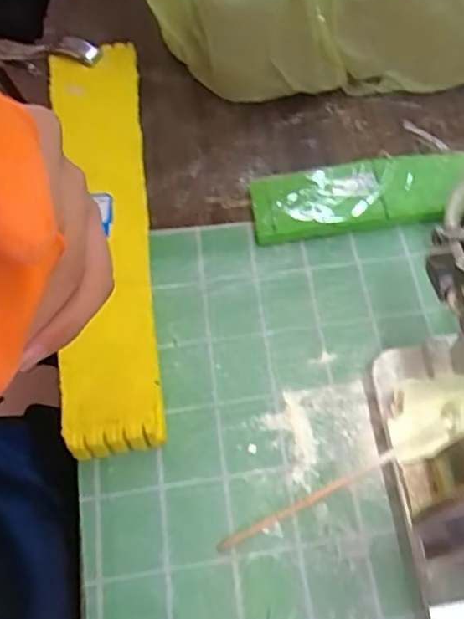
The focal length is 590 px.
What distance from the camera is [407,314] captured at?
413 mm

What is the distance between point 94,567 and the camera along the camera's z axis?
352 mm

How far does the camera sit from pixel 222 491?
14.38 inches

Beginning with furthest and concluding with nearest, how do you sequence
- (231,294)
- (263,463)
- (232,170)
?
(232,170) > (231,294) > (263,463)

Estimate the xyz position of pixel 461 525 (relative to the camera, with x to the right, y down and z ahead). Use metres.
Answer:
(0.074, 0.070, 0.181)

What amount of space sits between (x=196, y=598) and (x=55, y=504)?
0.502ft

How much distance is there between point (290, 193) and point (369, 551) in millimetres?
265

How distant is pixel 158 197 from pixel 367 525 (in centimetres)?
29.7

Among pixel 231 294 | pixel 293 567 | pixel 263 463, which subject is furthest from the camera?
pixel 231 294

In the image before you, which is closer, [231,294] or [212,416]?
[212,416]

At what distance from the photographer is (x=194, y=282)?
0.442 m

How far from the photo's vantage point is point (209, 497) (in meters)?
0.365

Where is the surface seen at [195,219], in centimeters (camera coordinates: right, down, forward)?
(-2.6, -7.0, 47.4)

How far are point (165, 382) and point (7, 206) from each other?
0.867ft

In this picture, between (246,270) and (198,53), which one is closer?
(246,270)

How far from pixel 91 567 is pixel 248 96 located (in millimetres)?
388

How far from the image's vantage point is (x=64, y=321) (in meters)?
0.225

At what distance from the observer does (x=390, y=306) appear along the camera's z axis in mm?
418

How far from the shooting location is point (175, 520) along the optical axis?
0.360m

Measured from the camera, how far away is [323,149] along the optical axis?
1.635 feet

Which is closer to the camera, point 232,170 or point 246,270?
point 246,270

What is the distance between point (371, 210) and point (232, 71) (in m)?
0.171

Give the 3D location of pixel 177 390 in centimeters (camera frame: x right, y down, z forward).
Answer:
(-3.5, 5.5, 40.4)
